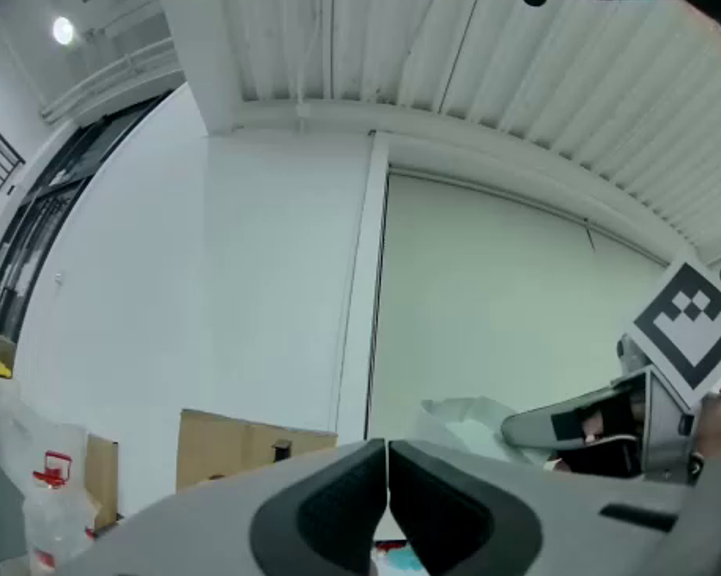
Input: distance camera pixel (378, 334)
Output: Pixel (378, 334) lies at roughly 112.6cm from the camera.
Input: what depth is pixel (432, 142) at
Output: The distance between the lens and pixel (432, 142) is 151.4cm.
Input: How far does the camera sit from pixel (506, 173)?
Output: In camera coordinates, pixel (506, 173) has a depth of 153.1cm.
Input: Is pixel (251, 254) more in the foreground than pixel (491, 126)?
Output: yes
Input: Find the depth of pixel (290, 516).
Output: Pixel (290, 516) is at a depth of 4.3cm.
